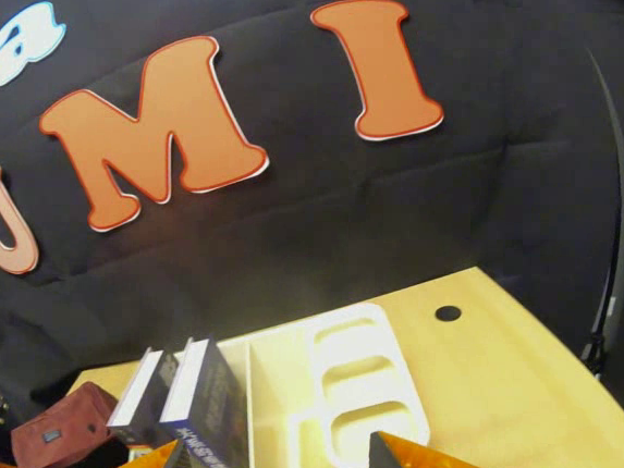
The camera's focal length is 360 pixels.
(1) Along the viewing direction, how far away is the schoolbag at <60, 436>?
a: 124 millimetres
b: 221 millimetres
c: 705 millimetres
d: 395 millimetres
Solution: d
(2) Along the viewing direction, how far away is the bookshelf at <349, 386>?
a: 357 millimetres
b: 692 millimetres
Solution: a
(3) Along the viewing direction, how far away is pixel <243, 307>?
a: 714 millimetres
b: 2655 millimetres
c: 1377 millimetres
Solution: a
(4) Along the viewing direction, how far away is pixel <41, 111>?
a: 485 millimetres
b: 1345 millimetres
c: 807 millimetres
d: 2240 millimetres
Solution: a
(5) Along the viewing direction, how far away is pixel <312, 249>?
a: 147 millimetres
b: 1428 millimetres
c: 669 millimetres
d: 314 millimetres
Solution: c
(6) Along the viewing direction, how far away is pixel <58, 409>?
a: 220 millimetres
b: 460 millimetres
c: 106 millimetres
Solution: b
